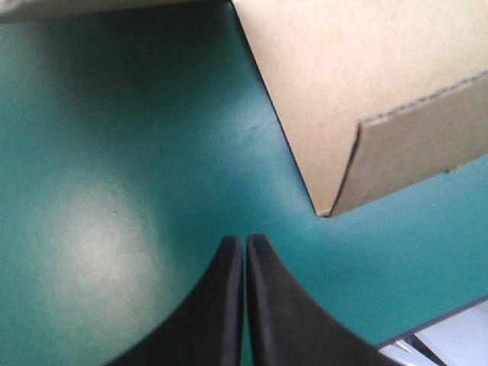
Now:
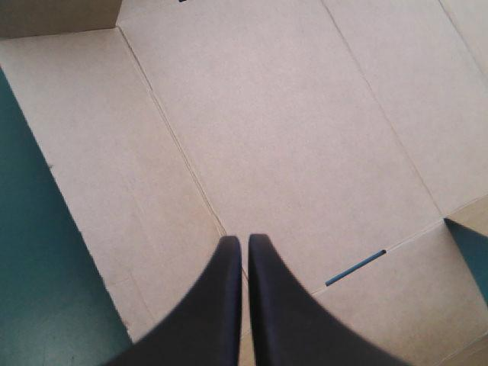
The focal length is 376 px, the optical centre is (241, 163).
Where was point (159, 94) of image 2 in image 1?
out of view
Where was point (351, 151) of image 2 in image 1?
out of view
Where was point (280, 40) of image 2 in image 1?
out of view
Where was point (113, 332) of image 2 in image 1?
out of view
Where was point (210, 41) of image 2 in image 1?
out of view
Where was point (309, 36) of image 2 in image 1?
out of view
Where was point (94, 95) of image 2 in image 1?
out of view
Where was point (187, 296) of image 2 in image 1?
on the gripper
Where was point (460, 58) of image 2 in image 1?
out of view
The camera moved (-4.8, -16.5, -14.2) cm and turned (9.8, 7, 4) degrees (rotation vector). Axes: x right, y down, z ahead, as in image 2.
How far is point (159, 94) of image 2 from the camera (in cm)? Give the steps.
Match in image 1: out of view, so can't triangulate
Estimated depth: about 32.2 cm
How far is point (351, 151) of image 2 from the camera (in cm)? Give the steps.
Match in image 1: out of view, so can't triangulate
Estimated depth: about 33.3 cm
